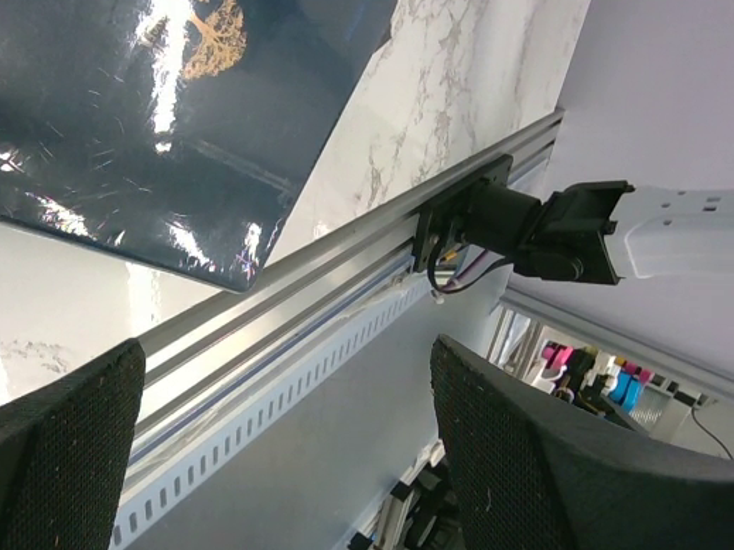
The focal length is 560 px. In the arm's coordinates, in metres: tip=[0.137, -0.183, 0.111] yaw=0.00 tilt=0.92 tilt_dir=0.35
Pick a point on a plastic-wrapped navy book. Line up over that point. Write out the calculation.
Plastic-wrapped navy book: pixel (132, 96)
Going straight down, the gripper lands at: (121, 255)
Offset right in the image ≈ 0.011 m
Offset up in the image ≈ 0.052 m
Image right, in the arm's axes = (cos(yaw), sin(yaw)) = (cos(0.00), sin(0.00)) = (1.000, 0.000)
Image up, in the arm's axes = (-sin(yaw), cos(yaw)) = (0.000, 1.000)
Move = offset right * image right + offset up * image up = 0.011 * (1.000, 0.000) + 0.052 * (0.000, 1.000) = (0.011, 0.052) m
Goal = tip + move = (0.137, -0.183) + (0.011, 0.052) = (0.148, -0.131) m
Distance to move = sqrt(0.011^2 + 0.052^2) = 0.053 m
Lined up to begin with (within 0.02 m)? 0.053 >= 0.02, so no
